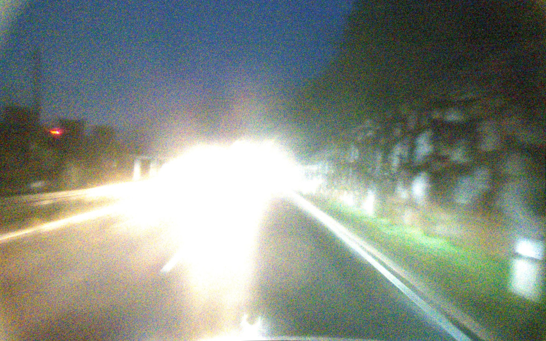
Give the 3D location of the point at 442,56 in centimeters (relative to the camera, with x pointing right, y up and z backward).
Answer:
(678, 435, -1880)

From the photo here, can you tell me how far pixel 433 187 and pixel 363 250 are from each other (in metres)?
1.96

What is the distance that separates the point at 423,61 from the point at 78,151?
16.9m

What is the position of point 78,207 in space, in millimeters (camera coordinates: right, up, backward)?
(-6620, -1257, -15271)

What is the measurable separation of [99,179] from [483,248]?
15.0 meters

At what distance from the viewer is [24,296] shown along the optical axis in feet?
13.2

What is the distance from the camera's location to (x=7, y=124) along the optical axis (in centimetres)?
1219

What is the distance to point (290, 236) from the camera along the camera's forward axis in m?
10.6

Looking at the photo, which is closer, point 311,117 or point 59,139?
point 59,139

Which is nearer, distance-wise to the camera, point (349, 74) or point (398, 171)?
point (398, 171)

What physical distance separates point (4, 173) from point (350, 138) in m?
13.1

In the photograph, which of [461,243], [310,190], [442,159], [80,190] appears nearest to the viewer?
[461,243]

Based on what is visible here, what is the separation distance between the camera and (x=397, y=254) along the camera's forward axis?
25.1ft

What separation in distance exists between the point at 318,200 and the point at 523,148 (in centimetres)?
1484

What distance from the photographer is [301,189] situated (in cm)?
3089

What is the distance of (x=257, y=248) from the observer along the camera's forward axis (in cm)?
892

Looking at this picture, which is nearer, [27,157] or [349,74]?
[27,157]

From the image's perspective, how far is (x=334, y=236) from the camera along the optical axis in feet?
34.5

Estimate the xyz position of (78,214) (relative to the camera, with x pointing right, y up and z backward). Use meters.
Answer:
(-6.29, -1.42, -14.47)

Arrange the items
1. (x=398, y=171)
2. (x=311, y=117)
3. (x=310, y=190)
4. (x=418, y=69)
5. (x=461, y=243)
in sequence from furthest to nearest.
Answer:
(x=311, y=117) → (x=310, y=190) → (x=418, y=69) → (x=398, y=171) → (x=461, y=243)

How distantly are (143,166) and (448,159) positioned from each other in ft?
70.7

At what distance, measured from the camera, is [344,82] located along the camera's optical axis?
1136 inches

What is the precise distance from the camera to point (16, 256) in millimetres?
3905
